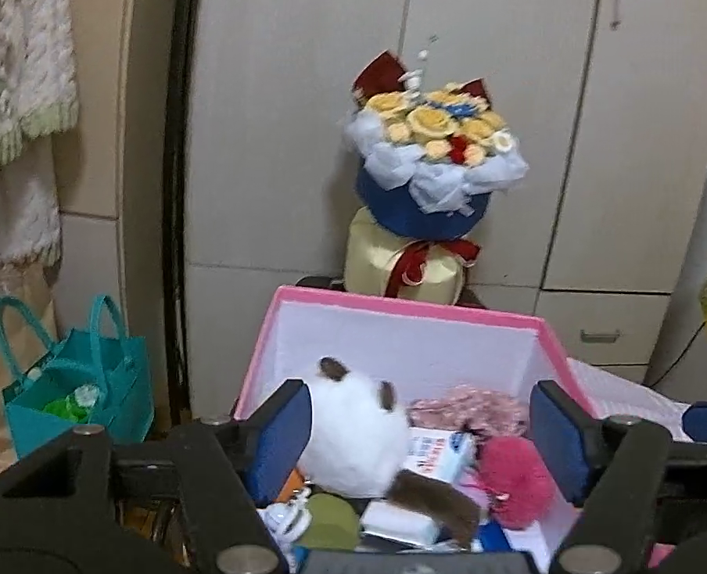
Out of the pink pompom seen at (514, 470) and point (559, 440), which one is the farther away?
The pink pompom seen at (514, 470), it's more distant.

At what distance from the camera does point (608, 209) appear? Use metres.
Close to 1.066 metres.

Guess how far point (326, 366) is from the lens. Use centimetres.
The camera is 33.6 centimetres from point (326, 366).

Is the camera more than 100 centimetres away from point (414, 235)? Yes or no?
No.

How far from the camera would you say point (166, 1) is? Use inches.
About 42.4 inches from the camera.

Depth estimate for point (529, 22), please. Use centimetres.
I'd estimate 90.4 centimetres.

